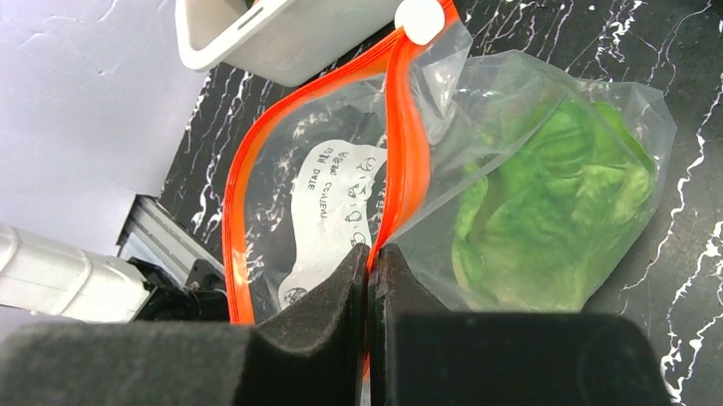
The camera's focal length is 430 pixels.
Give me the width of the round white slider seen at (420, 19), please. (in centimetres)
1.6 centimetres.

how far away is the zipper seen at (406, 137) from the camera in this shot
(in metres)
0.137 metres.

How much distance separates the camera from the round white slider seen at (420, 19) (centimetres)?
15.0 centimetres.

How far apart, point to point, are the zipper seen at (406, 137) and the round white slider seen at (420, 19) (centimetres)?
4.5 centimetres.

